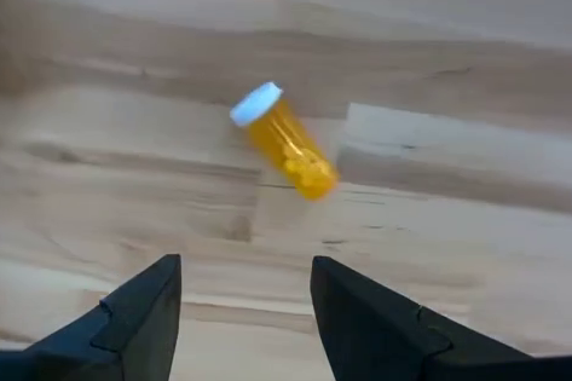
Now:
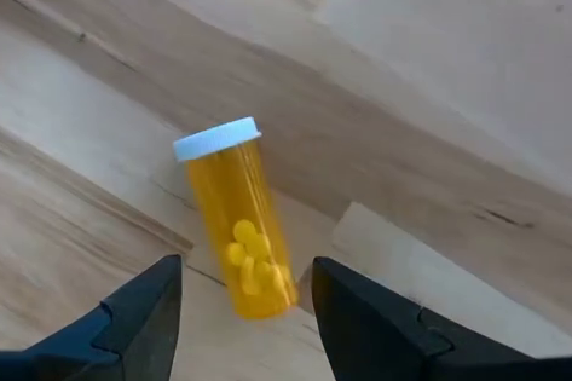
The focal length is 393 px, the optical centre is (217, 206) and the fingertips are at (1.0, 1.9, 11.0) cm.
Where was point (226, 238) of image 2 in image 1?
[281, 159]
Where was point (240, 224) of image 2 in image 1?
[287, 147]
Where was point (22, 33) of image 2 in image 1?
[107, 88]
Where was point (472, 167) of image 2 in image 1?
[419, 49]
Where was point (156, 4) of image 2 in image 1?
[180, 32]
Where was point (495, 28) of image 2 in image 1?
out of view
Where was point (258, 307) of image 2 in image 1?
[316, 191]
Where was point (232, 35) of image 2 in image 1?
[236, 31]
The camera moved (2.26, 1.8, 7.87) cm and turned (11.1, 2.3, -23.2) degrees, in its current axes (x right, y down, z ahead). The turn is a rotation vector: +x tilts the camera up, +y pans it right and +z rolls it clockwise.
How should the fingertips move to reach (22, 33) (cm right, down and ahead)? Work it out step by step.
In image 1: (107, 88)
Lens distortion: small
With the camera's turn undone = (107, 88) rotated by (-11.1, -2.3, 23.2) degrees = (135, 130)
Shift in x = 135 - 22 = 113 px
Pixels from centre = 135 - 217 = -82 px
Depth = (focal length * move right - pixels from centre * move ahead) / shift = (393 * 2.26 - (-82) * 7.87) / 113 = (888.18 - (-645.34)) / 113 = 1533.52 / 113 = 13.6 cm
Right of the camera = (x - centre x) * depth / focal length = (22 - 217) * 13.6 / 393 = -6.7 cm
Down from the camera = (y - centre y) * depth / focal length = (33 - 206) * 13.6 / 393 = -6.0 cm
Offset = (right, down, depth) - fingertips = (-6.7, -6.0, 13.6) - (1.0, 1.9, 11.0) = (-7.7, -7.9, 2.6) cm
Between the fingers? no
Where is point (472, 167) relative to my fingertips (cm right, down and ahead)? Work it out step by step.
In image 1: (419, 49)
Lens distortion: small
With the camera's turn undone = (419, 49) rotated by (-11.1, -2.3, 23.2) degrees = (421, 214)
Shift in x = 421 - 472 = -51 px
Pixels from centre = 421 - 217 = 204 px
Depth = (focal length * move right - pixels from centre * move ahead) / shift = (393 * 2.26 - 204 * 7.87) / (-51) = (888.18 - 1605.48) / (-51) = -717.3 / (-51) = 14.1 cm
Right of the camera = (x - centre x) * depth / focal length = (472 - 217) * 14.1 / 393 = 9.1 cm
Down from the camera = (y - centre y) * depth / focal length = (167 - 206) * 14.1 / 393 = -1.4 cm
Offset = (right, down, depth) - fingertips = (9.1, -1.4, 14.1) - (1.0, 1.9, 11.0) = (8.1, -3.3, 3.1) cm
Between the fingers? no
